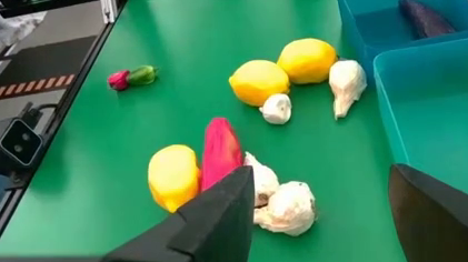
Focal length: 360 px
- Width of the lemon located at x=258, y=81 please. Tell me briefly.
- Width-wise, the lemon located at x=258, y=81 comes in at 0.061 meters.
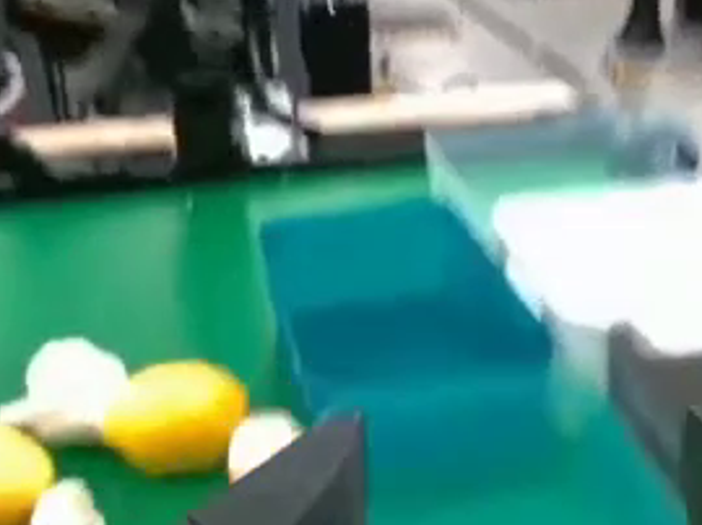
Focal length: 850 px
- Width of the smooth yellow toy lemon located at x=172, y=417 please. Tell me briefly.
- Width-wise, the smooth yellow toy lemon located at x=172, y=417 comes in at 0.056 meters.
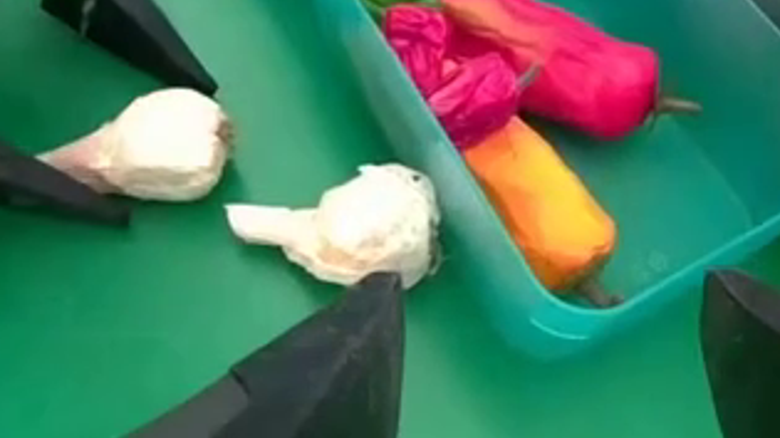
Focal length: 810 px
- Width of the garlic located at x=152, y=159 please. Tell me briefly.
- Width-wise, the garlic located at x=152, y=159 comes in at 0.032 meters.
